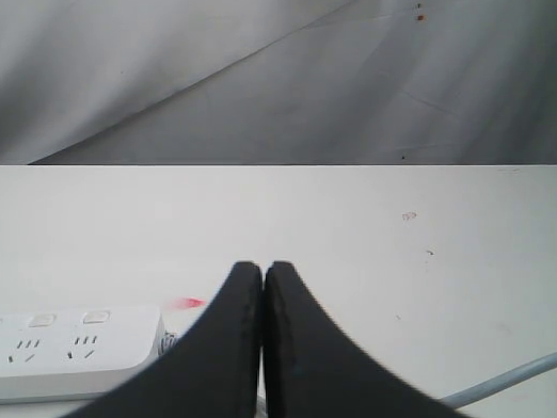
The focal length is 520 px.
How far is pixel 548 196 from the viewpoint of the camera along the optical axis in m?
0.584

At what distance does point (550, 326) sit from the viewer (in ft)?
1.358

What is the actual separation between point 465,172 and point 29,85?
0.818 meters

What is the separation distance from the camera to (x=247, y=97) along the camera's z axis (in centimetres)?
95.0

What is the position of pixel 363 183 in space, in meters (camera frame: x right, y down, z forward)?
(0.101, -0.030, 0.635)

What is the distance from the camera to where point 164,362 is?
0.241 ft

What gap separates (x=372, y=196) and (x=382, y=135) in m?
0.381

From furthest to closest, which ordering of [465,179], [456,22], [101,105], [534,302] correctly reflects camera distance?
[101,105]
[456,22]
[465,179]
[534,302]

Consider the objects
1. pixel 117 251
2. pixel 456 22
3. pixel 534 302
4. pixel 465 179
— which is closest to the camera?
pixel 534 302

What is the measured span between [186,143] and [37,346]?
0.686 m

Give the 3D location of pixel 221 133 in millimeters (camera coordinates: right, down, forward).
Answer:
(-110, -145, 1001)

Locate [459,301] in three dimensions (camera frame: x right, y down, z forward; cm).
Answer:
(14.7, 7.5, 44.4)

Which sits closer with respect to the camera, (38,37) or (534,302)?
(534,302)

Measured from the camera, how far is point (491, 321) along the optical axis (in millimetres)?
422

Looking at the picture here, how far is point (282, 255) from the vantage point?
0.513m

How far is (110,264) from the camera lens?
0.512 meters

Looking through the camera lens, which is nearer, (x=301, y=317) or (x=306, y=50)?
(x=301, y=317)

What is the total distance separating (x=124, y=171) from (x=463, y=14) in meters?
0.567

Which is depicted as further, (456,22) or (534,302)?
(456,22)

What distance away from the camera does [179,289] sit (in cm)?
47.4

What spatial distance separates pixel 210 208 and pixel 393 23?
1.517ft

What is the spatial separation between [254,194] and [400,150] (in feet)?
1.435

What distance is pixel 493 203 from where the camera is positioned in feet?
1.898
